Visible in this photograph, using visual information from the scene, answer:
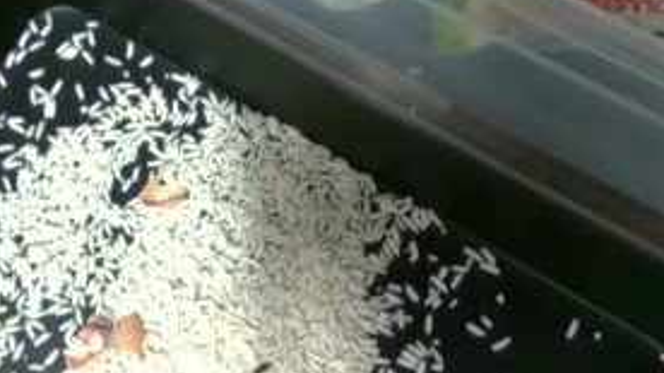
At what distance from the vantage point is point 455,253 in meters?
0.265

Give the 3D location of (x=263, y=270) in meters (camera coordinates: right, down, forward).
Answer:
(-0.023, 0.028, 0.259)

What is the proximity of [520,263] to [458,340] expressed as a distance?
3.2 cm

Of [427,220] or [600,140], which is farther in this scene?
[427,220]

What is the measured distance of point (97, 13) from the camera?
10.67 inches

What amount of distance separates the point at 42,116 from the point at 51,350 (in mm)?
82

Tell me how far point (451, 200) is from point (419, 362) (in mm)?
52

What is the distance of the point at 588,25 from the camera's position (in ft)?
0.592

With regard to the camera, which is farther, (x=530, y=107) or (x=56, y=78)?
(x=56, y=78)

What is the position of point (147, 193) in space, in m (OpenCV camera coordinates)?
(-0.063, 0.003, 0.263)

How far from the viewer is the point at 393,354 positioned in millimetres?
257

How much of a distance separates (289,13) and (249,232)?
7.6 cm

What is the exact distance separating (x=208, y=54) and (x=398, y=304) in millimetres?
103

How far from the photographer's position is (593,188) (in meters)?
0.266

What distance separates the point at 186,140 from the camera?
0.878 ft

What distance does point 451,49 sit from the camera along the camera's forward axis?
229mm

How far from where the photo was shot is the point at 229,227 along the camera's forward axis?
262mm

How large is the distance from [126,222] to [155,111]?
0.040 m

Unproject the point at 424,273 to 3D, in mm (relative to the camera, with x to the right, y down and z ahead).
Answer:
(28, 28, 263)

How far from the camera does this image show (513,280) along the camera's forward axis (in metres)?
0.265
